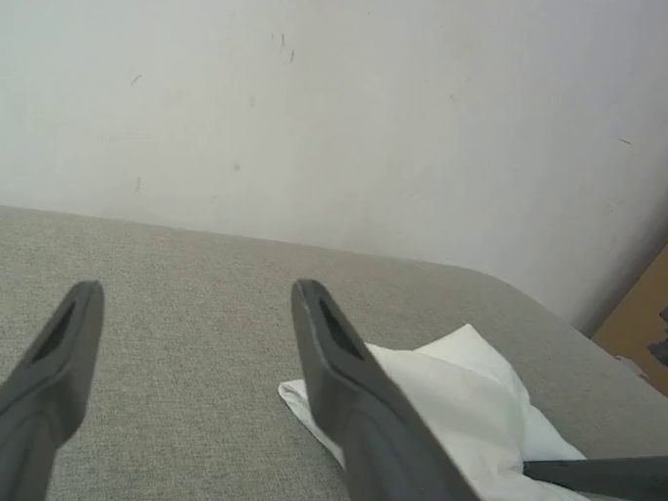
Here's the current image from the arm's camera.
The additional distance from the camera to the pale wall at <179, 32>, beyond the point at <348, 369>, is 43.2 cm.
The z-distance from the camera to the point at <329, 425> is 8.5 cm.
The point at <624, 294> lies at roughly 124.5 cm from the camera.
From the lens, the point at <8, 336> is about 24.8 cm away.
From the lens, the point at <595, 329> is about 128.0 cm away.
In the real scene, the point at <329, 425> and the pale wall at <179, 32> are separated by 53.7 cm, point to point.
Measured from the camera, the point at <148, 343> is 29.3 cm away.
